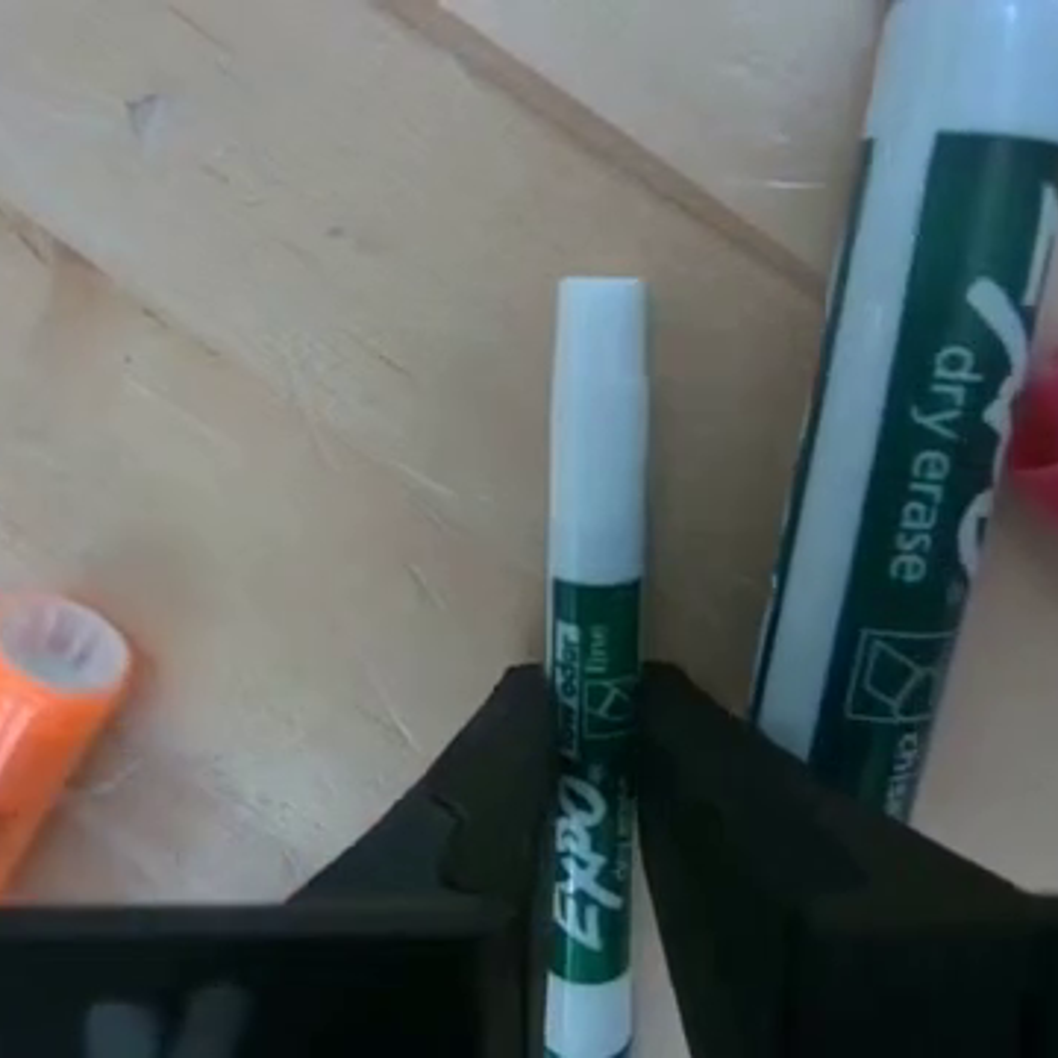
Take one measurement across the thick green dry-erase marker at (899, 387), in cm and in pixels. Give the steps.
Actual size ≈ 1.5 cm
Opposite edges: (821, 371), (1013, 412)
Size in pixels = √((1013 - 821)² + (412 - 371)²) = 196 px
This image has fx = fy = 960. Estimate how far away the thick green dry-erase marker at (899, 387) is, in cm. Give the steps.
Depth = focal length × actual size / size in pixels = 960 × 1.5 / 196 = 7.3 cm
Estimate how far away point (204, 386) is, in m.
0.104
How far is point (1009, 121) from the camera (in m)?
0.068
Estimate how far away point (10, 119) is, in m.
0.099
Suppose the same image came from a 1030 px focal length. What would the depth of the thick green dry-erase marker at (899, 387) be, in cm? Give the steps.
Depth = focal length × actual size / size in pixels = 1030 × 1.5 / 196 = 7.9 cm
